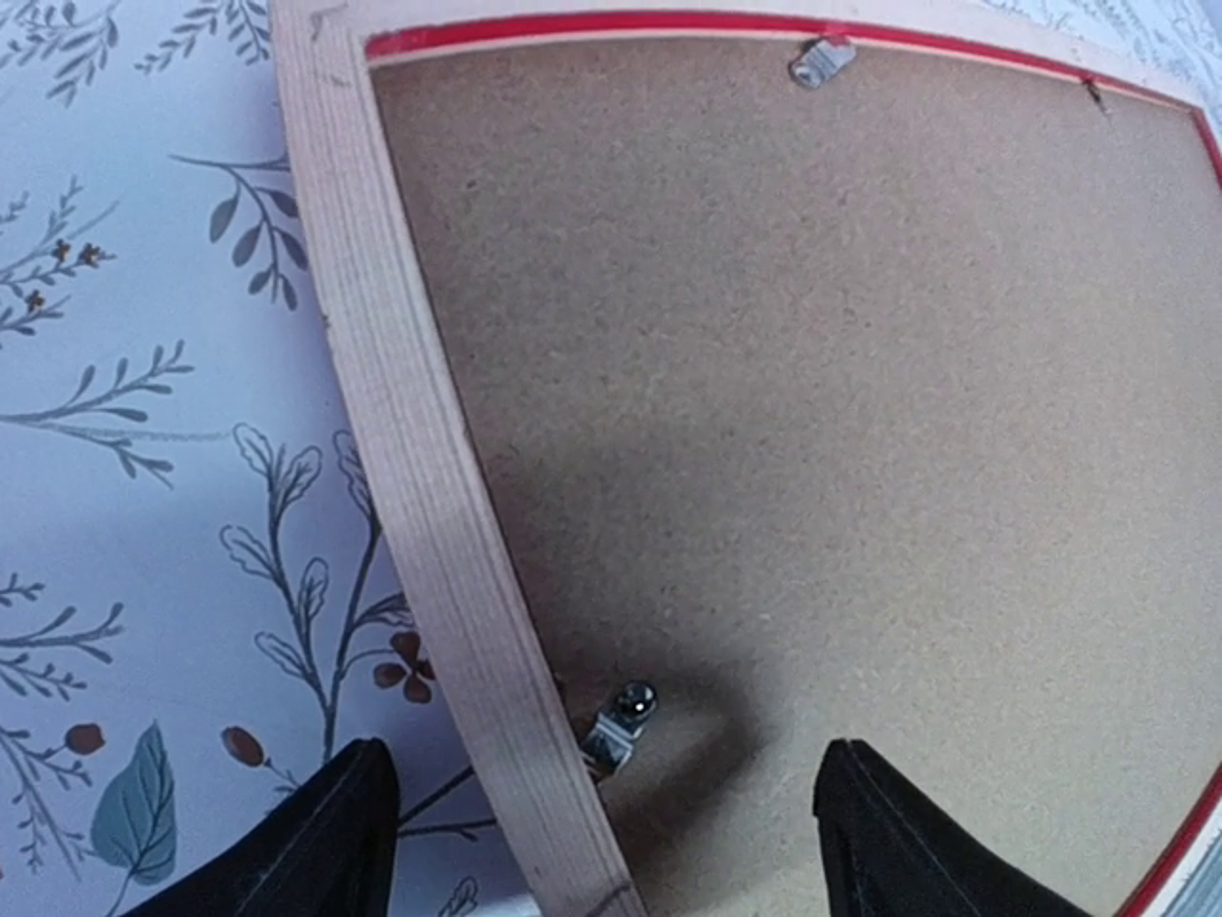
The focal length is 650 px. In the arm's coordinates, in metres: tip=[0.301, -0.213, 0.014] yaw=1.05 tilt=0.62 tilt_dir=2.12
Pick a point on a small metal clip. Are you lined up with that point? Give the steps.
Small metal clip: at (608, 744)
Going straight down, the gripper lands at: (595, 766)
Error right in the image ≈ 0.002 m
Error up in the image ≈ 0.004 m
Image right, in the arm's axes = (cos(yaw), sin(yaw)) = (cos(1.05), sin(1.05)) = (0.498, 0.867)
Image up, in the arm's axes = (-sin(yaw), cos(yaw)) = (-0.867, 0.498)
Move = error right × image right + error up × image up = 0.002 × (0.498, 0.867) + 0.004 × (-0.867, 0.498) = (-0.002, 0.004) m
Target = tip + move = (0.301, -0.213) + (-0.002, 0.004) = (0.299, -0.209) m
Length of the move = √((-0.002)² + 0.004²) = 0.004 m
Lined up (within 0.02 m)? 0.004 < 0.02, so yes
